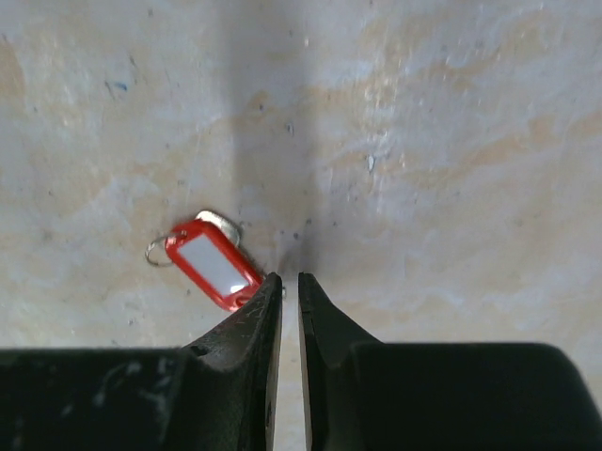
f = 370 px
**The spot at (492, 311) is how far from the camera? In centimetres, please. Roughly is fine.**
17 centimetres.

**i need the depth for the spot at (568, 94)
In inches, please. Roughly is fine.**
5 inches.

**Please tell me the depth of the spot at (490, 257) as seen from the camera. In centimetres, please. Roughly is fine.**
15 centimetres.

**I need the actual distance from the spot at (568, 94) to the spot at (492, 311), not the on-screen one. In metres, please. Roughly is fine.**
0.10 metres.

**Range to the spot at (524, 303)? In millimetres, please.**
166 millimetres.

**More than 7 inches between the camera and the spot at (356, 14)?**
No.

